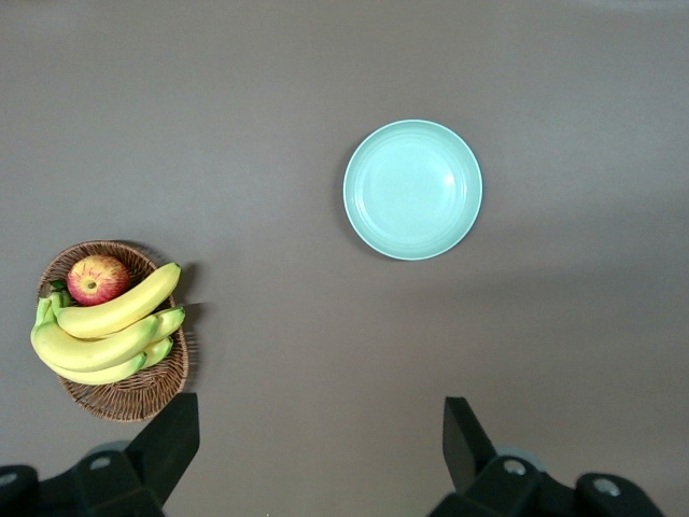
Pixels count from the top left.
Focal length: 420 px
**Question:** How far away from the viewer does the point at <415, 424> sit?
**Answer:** 66.6 cm

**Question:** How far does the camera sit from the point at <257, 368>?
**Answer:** 65.5 cm

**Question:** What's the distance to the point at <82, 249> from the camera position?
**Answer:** 60.3 cm

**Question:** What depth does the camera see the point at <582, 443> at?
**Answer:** 66.9 cm

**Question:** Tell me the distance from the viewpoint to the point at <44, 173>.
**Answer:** 61.5 cm

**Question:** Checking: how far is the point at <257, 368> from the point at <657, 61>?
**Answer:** 74.7 cm

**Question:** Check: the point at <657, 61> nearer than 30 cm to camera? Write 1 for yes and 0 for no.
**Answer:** 0

